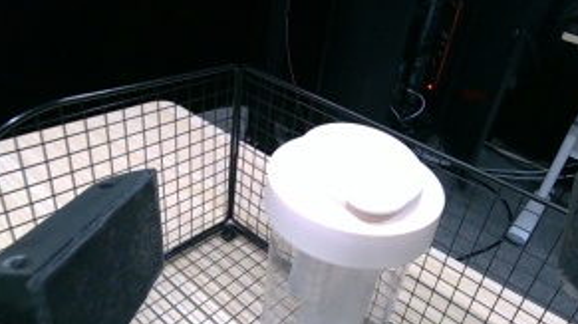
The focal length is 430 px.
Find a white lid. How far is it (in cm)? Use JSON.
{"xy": [354, 193], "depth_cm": 17.4}
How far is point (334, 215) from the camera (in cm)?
17.5
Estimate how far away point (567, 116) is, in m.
1.73
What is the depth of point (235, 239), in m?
0.41
